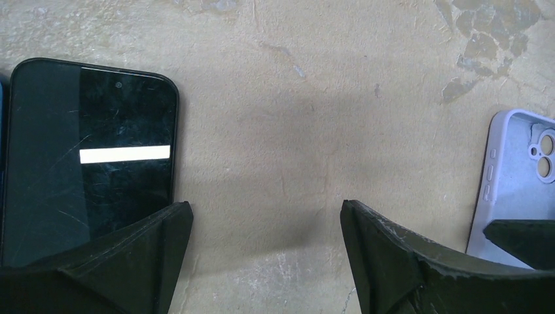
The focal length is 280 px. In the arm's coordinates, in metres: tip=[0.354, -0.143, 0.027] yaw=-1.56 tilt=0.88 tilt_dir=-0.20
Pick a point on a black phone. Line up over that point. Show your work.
Black phone: pixel (93, 112)
Going straight down, the gripper lands at: (261, 203)
Error right in the image ≈ -0.083 m
Error up in the image ≈ 0.047 m
Image right, in the arm's axes = (cos(yaw), sin(yaw)) = (cos(-1.56), sin(-1.56)) = (0.011, -1.000)
Image up, in the arm's axes = (-sin(yaw), cos(yaw)) = (1.000, 0.011)
Move = error right × image right + error up × image up = -0.083 × (0.011, -1.000) + 0.047 × (1.000, 0.011) = (0.046, 0.084) m
Goal = tip + move = (0.354, -0.143) + (0.046, 0.084) = (0.400, -0.059) m
Distance to move = √(0.046² + 0.084²) = 0.096 m
Lined up already (within 0.02 m)? 0.096 ≥ 0.02, so no
